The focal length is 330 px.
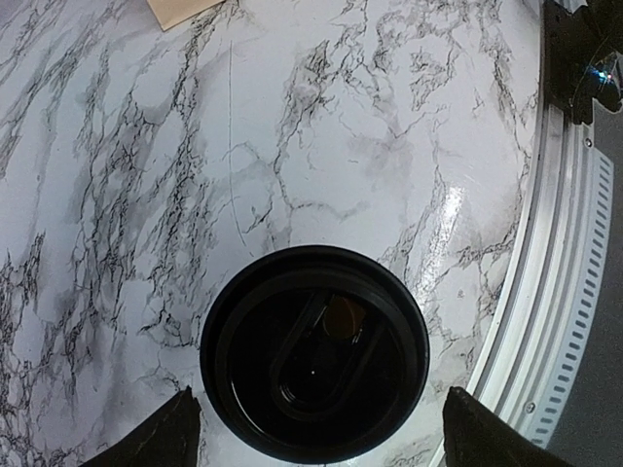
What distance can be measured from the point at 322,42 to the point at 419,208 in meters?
0.169

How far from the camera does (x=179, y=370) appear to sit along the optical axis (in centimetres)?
21.7

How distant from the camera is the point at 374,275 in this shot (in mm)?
115

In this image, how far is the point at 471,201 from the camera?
0.243 meters

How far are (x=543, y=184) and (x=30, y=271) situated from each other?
0.477m

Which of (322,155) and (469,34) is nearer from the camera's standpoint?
(322,155)

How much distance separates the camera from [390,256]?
9.22 inches

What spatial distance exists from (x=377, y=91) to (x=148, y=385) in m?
0.299

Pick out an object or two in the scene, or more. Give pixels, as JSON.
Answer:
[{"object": "black lid", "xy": [316, 351]}]

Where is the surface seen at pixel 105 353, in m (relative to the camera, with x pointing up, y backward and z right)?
(-0.091, -0.215, -0.170)

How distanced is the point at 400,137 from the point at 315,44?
0.375ft

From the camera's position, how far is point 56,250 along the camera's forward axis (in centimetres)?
22.3

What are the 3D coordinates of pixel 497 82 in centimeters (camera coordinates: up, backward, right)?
(15.3, -26.1, 17.5)

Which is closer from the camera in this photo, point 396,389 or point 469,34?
point 396,389

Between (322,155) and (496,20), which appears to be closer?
(322,155)

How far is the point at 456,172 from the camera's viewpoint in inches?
9.66

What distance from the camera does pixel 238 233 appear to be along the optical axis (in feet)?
0.761

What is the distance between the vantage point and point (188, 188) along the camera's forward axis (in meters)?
0.234
